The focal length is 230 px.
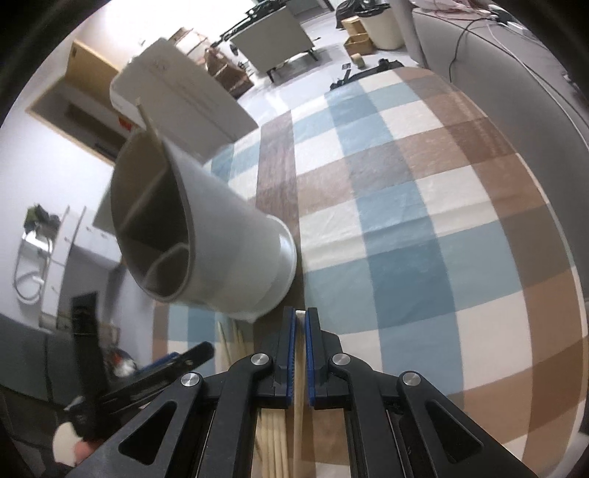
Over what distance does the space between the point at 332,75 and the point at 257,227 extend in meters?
1.25

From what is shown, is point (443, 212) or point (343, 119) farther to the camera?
point (343, 119)

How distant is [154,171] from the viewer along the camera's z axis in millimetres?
143

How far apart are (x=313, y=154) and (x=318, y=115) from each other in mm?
86

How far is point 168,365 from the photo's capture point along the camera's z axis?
141 mm

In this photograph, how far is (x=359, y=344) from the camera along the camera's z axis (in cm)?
16.9

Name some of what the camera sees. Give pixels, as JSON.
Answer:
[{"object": "single chopstick", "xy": [299, 397]}]

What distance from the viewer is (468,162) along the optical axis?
16.3cm

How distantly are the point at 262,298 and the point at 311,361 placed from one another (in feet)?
0.38

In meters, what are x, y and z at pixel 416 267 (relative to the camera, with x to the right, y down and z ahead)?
(0.093, 0.010, 0.166)

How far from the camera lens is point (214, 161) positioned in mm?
407

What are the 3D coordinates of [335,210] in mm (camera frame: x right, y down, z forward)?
(35, -45, 224)

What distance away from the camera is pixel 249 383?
66 millimetres

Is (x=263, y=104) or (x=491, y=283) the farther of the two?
(x=263, y=104)

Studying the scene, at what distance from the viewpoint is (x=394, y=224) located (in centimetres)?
18.8

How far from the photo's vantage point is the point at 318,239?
0.22 metres

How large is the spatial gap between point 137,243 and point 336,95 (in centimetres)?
34.3

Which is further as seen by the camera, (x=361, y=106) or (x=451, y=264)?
(x=361, y=106)
